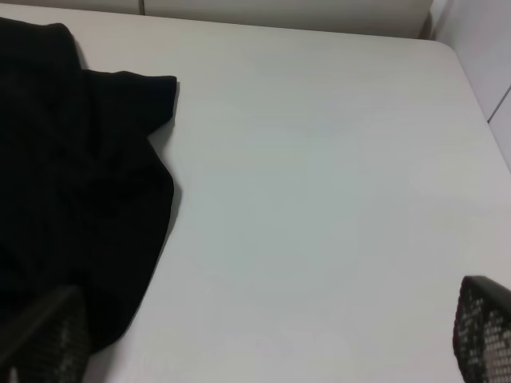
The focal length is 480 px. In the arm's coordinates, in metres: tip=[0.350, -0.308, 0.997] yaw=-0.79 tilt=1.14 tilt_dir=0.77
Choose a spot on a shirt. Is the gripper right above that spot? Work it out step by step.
Shirt: pixel (73, 192)
Going straight down, the gripper lands: below the picture
Gap right in the picture ≈ -0.145 m
Gap up in the picture ≈ 0.231 m
Picture right, in the arm's axes = (cos(yaw), sin(yaw)) = (cos(-0.79), sin(-0.79)) = (0.704, -0.710)
Picture up, in the arm's axes = (-sin(yaw), cos(yaw)) = (0.710, 0.704)
Move = gap right × picture right + gap up × picture up = -0.145 × (0.704, -0.710) + 0.231 × (0.710, 0.704) = (0.062, 0.266) m
New position = tip + move = (0.350, -0.308) + (0.062, 0.266) = (0.412, -0.042) m
Distance to move = √(0.062² + 0.266²) = 0.273 m
Lined up (within 0.02 m)? 0.273 ≥ 0.02, so no
